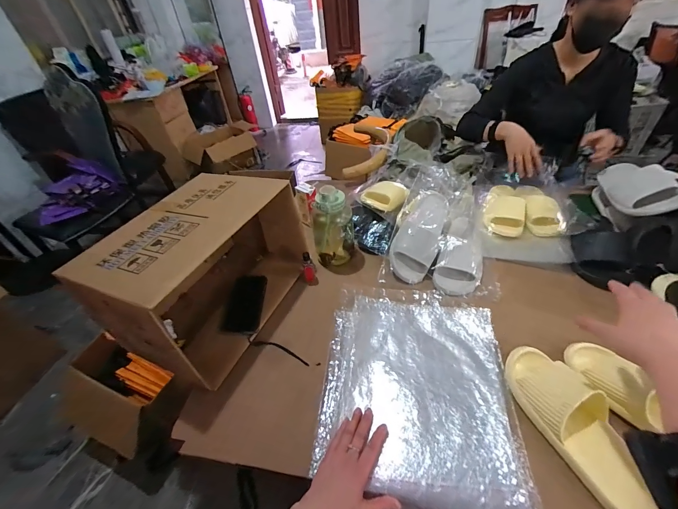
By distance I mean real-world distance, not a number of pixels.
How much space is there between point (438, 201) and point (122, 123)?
230.8cm

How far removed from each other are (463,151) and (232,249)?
1.001m

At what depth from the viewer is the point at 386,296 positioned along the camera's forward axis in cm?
72.7

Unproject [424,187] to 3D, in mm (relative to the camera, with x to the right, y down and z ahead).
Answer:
(248, -193, 887)

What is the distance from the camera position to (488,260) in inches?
31.32

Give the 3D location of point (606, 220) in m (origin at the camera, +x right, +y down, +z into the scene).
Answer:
(0.795, -0.100, 0.910)

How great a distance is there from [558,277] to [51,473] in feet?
6.217

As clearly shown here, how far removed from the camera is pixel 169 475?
1.055 meters

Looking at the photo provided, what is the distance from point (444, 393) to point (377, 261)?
378 mm

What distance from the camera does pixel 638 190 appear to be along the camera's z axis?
77.8 centimetres

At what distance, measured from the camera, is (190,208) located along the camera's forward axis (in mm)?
672

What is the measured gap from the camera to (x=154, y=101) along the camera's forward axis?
234.5 cm

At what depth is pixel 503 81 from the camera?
3.673ft

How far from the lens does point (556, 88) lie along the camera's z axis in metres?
1.079

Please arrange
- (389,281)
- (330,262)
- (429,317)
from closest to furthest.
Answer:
(429,317), (389,281), (330,262)

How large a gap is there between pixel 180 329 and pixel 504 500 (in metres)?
0.705

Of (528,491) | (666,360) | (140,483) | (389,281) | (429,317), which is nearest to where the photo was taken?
(666,360)

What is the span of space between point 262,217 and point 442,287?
1.593 feet

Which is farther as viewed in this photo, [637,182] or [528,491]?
[637,182]

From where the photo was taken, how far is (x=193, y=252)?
51.4 cm

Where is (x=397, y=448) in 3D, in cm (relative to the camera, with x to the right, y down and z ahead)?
(9.7, 32.1, 50.6)

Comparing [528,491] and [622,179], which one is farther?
[622,179]

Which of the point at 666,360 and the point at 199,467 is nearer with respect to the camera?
the point at 666,360
